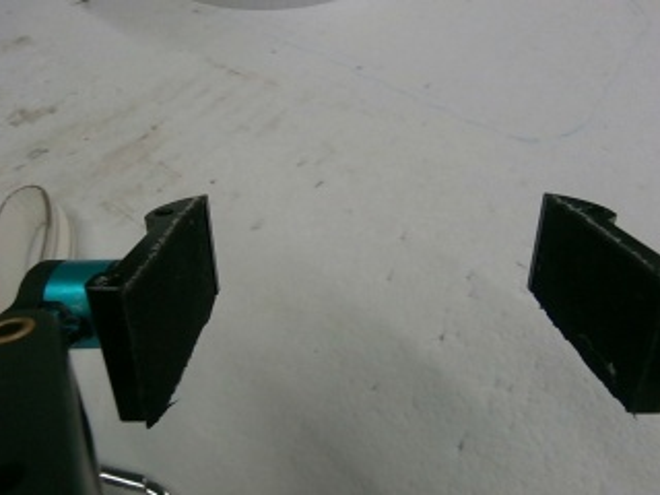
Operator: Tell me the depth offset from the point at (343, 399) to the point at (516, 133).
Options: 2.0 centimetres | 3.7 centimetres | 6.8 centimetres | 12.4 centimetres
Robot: 6.8 centimetres
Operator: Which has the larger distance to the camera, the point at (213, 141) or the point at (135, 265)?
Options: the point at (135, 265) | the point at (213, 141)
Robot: the point at (213, 141)
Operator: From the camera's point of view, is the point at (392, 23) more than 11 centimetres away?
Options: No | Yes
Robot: Yes
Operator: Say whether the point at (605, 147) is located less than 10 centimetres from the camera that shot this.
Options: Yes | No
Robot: No
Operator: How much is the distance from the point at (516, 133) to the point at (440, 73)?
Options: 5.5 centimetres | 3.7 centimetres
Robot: 5.5 centimetres
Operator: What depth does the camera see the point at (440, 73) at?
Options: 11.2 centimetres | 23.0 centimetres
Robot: 23.0 centimetres
